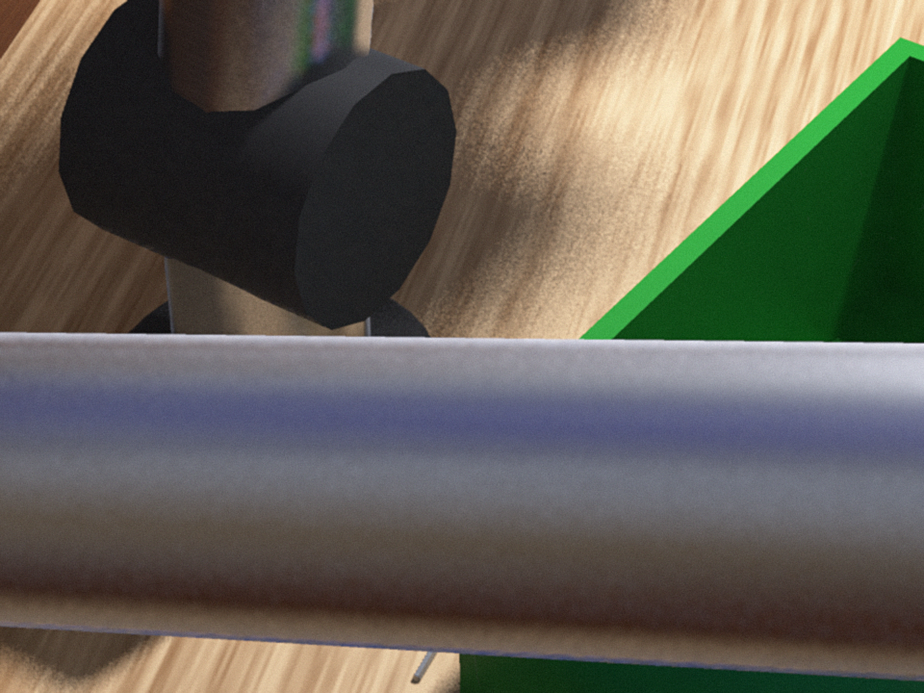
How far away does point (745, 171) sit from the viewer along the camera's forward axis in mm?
1248

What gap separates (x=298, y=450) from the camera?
0.50 m

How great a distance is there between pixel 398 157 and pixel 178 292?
102mm

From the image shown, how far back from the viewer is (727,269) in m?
1.03

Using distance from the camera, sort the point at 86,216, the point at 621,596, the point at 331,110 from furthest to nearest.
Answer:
the point at 86,216, the point at 331,110, the point at 621,596

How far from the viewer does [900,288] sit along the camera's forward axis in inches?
46.19

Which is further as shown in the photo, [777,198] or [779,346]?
[777,198]

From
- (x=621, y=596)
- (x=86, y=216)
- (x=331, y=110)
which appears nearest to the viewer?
(x=621, y=596)

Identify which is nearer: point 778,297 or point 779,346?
point 779,346

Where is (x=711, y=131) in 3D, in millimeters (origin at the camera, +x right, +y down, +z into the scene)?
(113, -97, 1271)

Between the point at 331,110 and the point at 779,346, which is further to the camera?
the point at 331,110

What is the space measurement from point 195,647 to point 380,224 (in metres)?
0.17

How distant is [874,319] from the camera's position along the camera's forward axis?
1.16 m

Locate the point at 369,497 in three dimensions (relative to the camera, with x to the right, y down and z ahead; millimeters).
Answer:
(-16, 26, 492)

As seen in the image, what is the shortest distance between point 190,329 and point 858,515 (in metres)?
0.62

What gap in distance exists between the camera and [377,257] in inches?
40.14

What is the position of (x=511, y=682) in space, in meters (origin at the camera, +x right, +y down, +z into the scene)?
(0.017, 0.117, 0.980)

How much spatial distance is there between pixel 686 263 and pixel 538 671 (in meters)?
0.16

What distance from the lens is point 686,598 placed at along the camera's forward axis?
473 millimetres

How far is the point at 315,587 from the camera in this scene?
19.72 inches

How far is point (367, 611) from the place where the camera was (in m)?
0.50

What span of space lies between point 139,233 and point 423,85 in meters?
0.12

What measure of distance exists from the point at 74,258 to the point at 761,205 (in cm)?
32.3
